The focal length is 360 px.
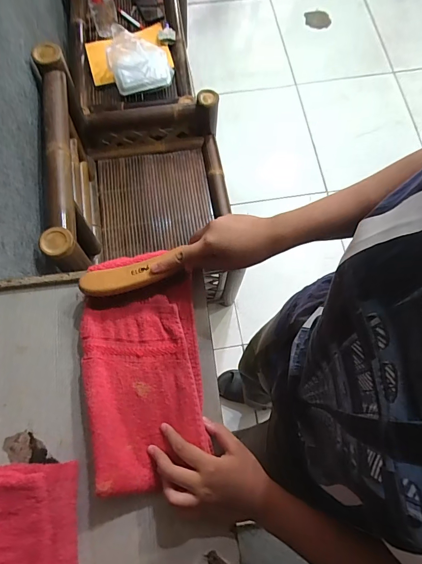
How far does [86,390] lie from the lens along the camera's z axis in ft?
1.399

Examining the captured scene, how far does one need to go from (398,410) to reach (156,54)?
4.230 feet

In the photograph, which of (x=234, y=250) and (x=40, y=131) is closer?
(x=234, y=250)

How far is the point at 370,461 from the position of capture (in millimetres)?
235

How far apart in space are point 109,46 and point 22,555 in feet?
4.229

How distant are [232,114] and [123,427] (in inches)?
64.51

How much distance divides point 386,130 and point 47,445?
5.877 feet

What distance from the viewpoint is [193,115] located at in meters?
1.166

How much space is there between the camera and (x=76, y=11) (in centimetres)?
125.0

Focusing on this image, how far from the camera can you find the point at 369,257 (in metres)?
0.252

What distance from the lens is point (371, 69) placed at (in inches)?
66.99

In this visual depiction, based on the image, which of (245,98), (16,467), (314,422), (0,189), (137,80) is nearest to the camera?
(314,422)

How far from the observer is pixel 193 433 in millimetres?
423

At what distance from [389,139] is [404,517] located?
1.806 meters

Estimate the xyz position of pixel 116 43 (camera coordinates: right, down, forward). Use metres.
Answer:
(-0.303, -0.752, 1.147)

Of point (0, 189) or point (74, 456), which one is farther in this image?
point (0, 189)

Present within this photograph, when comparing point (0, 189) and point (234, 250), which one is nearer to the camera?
point (234, 250)

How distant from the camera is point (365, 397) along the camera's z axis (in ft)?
0.817

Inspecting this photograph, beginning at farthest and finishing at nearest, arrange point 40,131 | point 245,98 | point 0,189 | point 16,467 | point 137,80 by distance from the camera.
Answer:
point 245,98 → point 137,80 → point 40,131 → point 0,189 → point 16,467

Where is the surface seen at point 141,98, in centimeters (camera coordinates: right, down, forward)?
(-24.1, -62.7, 123.9)

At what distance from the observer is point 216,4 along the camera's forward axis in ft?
5.712

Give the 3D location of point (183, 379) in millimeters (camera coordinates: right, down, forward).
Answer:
(-35, 122, 444)

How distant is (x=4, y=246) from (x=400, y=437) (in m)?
0.673
